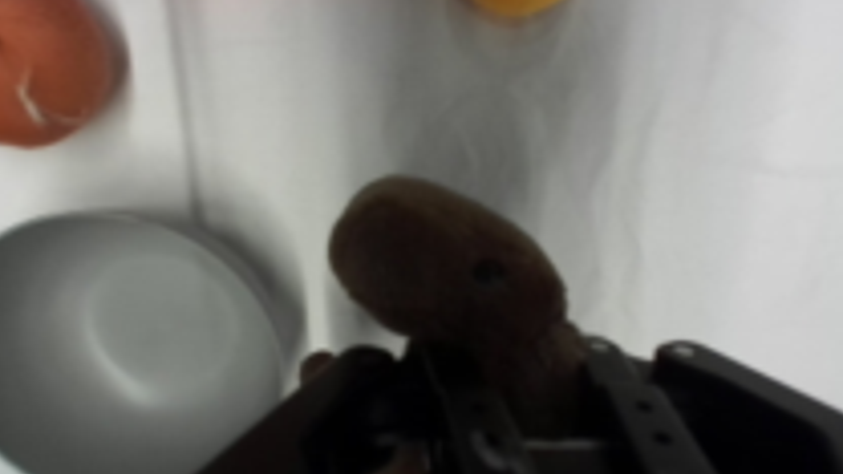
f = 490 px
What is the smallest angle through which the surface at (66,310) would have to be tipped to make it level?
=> 39°
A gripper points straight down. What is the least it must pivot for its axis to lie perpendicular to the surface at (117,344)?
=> 4°
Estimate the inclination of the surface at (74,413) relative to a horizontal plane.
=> 55°
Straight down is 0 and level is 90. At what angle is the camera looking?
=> 15°
